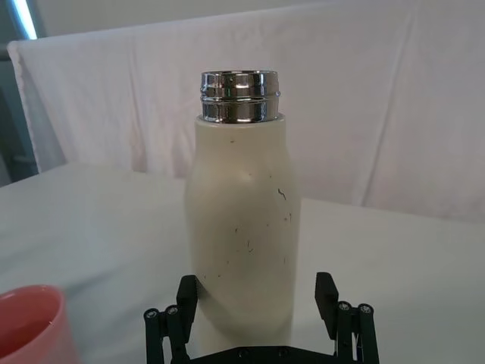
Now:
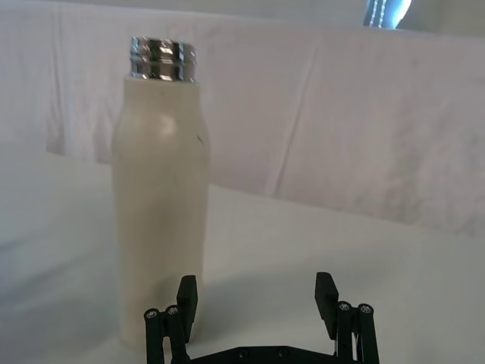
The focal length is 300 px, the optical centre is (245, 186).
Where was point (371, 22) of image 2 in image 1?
out of view
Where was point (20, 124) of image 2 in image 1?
[109, 145]
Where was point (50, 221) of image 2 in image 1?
[137, 248]
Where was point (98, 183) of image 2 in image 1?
[178, 201]
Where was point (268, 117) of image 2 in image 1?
[352, 116]
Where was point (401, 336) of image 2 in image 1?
out of view
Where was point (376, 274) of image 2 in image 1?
out of view
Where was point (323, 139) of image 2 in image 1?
[422, 136]
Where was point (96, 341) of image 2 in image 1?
out of view
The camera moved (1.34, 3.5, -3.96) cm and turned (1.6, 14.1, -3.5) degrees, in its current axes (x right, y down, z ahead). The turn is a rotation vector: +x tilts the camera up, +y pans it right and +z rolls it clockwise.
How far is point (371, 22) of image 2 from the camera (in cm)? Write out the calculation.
Same point in image 1: out of view, so can't triangulate
Estimated depth ≈ 65.5 cm
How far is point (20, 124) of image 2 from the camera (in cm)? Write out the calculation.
Same point in image 1: (109, 145)
Lens distortion: small
With the camera's turn undone = (109, 145) rotated by (-1.6, -14.1, 3.5) degrees = (11, 136)
Disparity in y = 136 - 124 = 12 px
Pixels from centre = 136 - 186 = -50 px
Depth = (focal length × move down - pixels from centre × move ahead) / disparity = (300 × 3.5 - (-50) × (-3.96)) / 12 = (1050 - 198) / 12 = 852 / 12 = 71.0 cm
